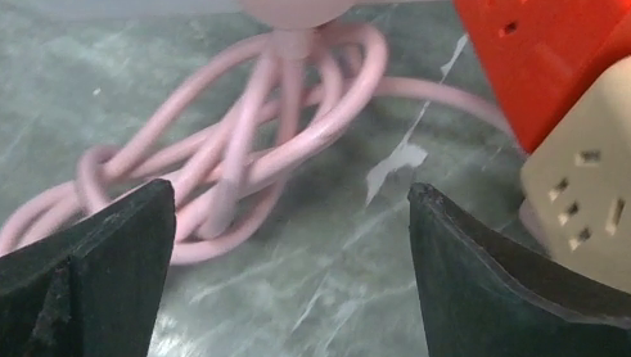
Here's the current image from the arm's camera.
What's the z-distance of point 23,125 from the camera?
Its depth is about 0.237 m.

What's the z-distance of point 324,344 from the camera?
Its depth is about 0.228 m.

What's the z-distance of point 485,46 from the camera?
Its depth is about 0.156 m.

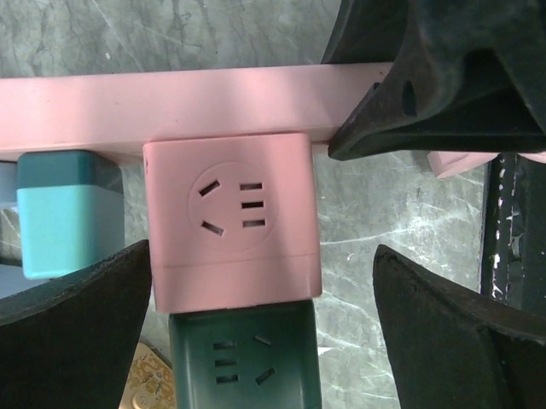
What's the z-distance of point 200,319 from the camera?
Its depth is about 0.128 m.

What's the z-distance of point 243,135 from the camera?
Its depth is about 0.131 m.

What's the z-distance of point 192,343 from the camera?
Its depth is about 0.128 m.

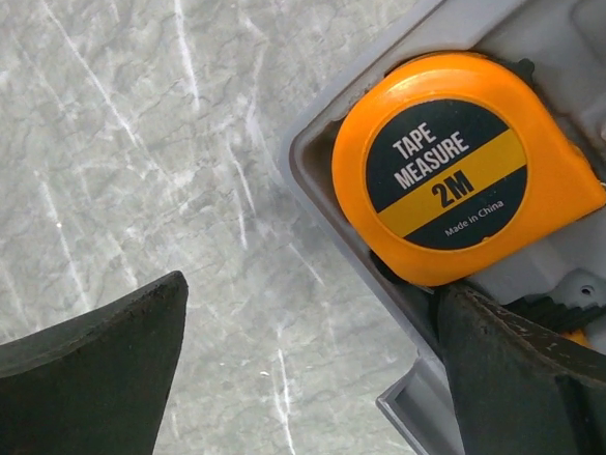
What's the z-distance of point 196,64 from the camera?
Its depth is about 0.157 m.

What's the z-distance of point 161,306 from the camera?
Its depth is about 0.127 m.

What's the z-distance of point 214,221 from the camera?
Its depth is about 0.181 m.

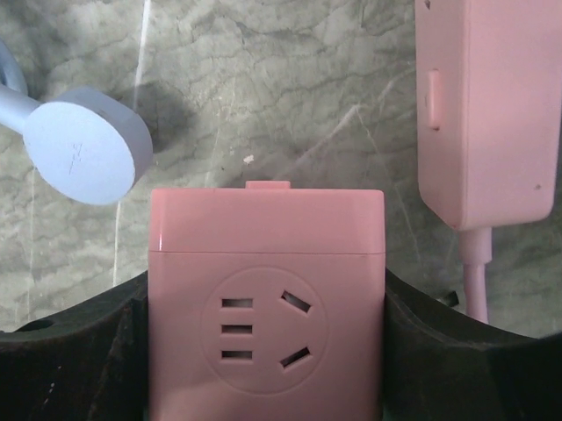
What's the z-distance of point 268,146 from the camera?
Its depth is about 0.149 m.

What's the z-distance of point 355,315 from the camera?
Its depth is about 0.090 m.

What's the z-distance of point 7,74 from the camera?
Its depth is about 0.136 m.

